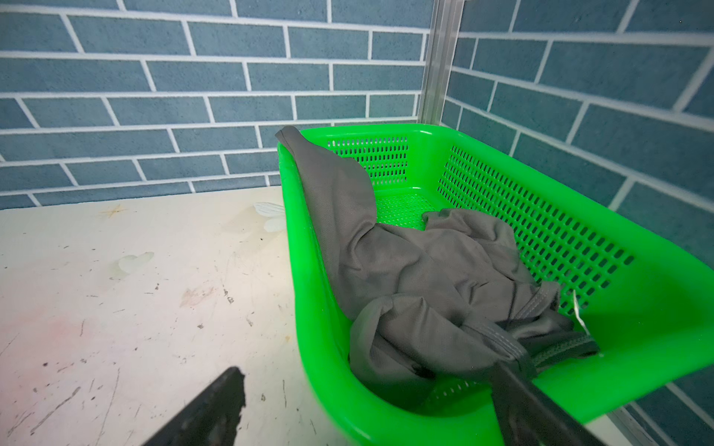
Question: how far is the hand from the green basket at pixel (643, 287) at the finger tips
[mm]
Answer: 222 millimeters

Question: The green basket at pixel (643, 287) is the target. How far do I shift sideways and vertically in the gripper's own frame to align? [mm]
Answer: right by 205 millimeters; down by 27 millimeters

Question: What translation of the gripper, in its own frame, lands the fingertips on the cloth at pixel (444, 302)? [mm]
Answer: right by 71 millimeters; down by 58 millimeters; forward by 103 millimeters

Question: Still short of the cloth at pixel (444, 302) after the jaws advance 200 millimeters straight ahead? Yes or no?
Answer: no

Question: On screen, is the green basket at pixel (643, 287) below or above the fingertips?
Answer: above

